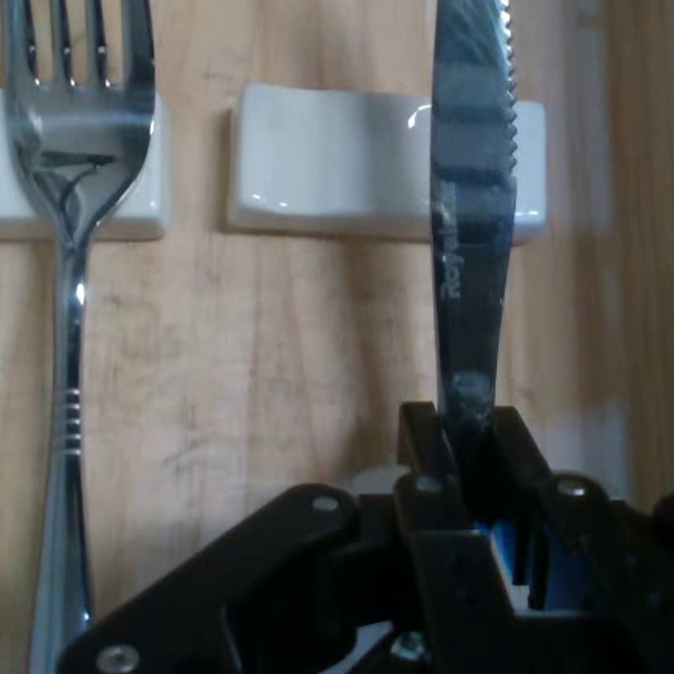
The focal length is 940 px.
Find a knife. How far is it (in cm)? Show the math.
Location: (471, 193)
Endpoints: (430, 198), (514, 198)
Apparent size = 514 - 430 = 84 px
Real size ≈ 1.5 cm
Distance from the camera = focal length * real size / apparent size = 940 * 1.5 / 84 = 16.8 cm
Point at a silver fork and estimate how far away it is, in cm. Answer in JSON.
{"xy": [78, 135], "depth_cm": 20.7}
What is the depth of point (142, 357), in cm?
22.3
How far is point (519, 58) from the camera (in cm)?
24.6
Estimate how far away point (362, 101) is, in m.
0.22
